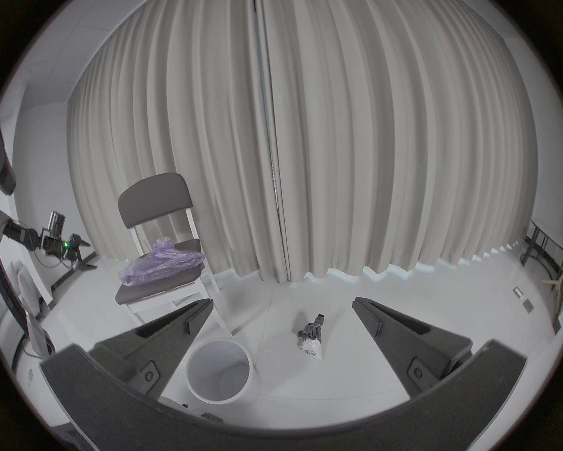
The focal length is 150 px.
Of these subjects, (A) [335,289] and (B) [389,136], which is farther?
(A) [335,289]

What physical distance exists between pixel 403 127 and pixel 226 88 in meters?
0.958

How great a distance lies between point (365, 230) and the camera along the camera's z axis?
0.765 metres

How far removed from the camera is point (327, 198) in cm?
75.2

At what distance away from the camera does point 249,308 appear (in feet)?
2.717

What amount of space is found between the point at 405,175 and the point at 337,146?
0.398m

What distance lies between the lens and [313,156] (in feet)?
2.227

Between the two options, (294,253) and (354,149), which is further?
(294,253)

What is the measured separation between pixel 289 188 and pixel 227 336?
0.825 meters

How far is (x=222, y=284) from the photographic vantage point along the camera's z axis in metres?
1.034

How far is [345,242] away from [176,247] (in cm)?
94.9

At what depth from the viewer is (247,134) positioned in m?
0.707

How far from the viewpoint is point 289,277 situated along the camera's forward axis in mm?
965

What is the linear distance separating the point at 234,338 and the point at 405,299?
0.978m

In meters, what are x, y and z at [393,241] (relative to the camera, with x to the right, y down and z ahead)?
(0.666, 0.092, 0.770)

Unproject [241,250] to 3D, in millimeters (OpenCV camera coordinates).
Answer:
(-267, 169, 1008)

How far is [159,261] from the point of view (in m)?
0.488

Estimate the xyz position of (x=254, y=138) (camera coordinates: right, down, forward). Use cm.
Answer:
(-13.8, -46.5, 74.3)

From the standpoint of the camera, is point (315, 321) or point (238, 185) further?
point (238, 185)

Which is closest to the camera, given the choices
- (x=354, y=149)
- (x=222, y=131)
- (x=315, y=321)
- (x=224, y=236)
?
(x=315, y=321)

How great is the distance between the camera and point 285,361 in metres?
0.526

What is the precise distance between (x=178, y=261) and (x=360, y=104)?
1008mm

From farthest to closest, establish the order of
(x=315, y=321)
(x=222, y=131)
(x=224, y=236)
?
1. (x=224, y=236)
2. (x=222, y=131)
3. (x=315, y=321)
